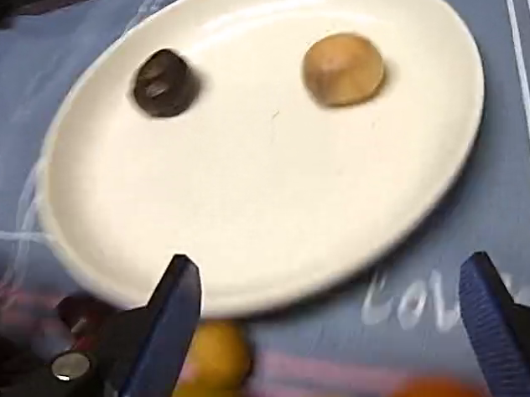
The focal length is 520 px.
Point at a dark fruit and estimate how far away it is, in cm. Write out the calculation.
Location: (164, 87)
Endpoints: (141, 109), (187, 63)
Span in pixels = √((187 - 141)² + (109 - 63)²) = 65 px
True span ≈ 4.1 cm
Distance = focal length · true span / span in pixels = 520 · 4.1 / 65 = 32.8 cm
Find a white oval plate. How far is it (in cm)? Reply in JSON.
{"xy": [281, 193], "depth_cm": 26.0}
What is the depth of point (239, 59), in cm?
33.6
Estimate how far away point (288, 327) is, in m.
0.213
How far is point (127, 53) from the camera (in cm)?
34.2
